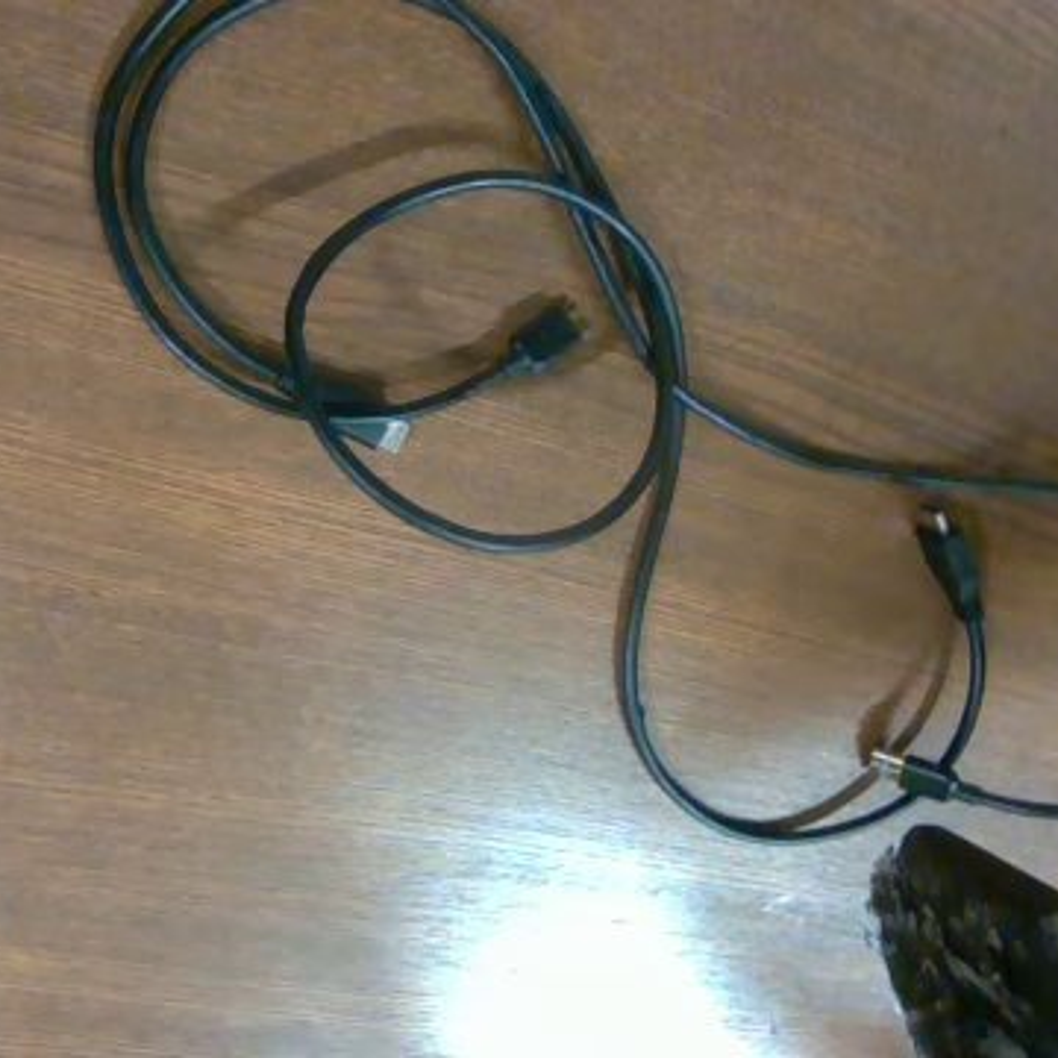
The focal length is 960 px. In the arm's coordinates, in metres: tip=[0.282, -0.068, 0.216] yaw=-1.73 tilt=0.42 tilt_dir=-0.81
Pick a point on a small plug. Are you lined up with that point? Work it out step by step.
Small plug: at (938, 539)
Where the gripper would land: (264, 545)
Offset right in the picture ≈ 0.263 m
Offset up in the picture ≈ -0.003 m
Picture right, in the arm's axes = (cos(yaw), sin(yaw)) = (cos(-1.73), sin(-1.73)) = (-0.159, -0.987)
Picture up, in the arm's axes = (-sin(yaw), cos(yaw)) = (0.987, -0.159)
Move = offset right × picture right + offset up × picture up = 0.263 × (-0.159, -0.987) + (-0.003) × (0.987, -0.159) = (-0.045, -0.259) m
Goal = tip + move = (0.282, -0.068) + (-0.045, -0.259) = (0.237, -0.327) m
Length of the move = √((-0.045)² + (-0.259)²) = 0.263 m
Lined up (within 0.02 m)? 0.263 ≥ 0.02, so no
